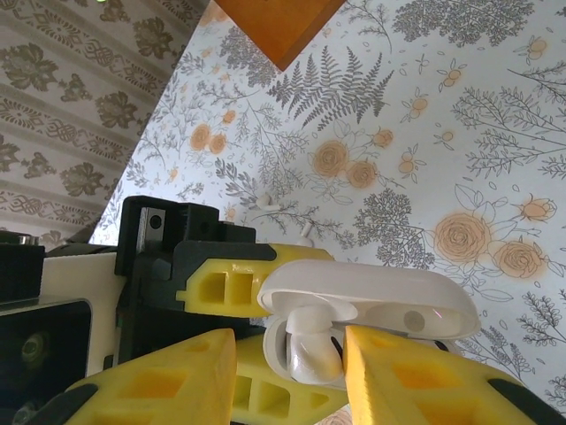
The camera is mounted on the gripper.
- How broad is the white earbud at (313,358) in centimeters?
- about 1.4 centimetres
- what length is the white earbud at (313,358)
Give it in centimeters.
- about 2.3 centimetres
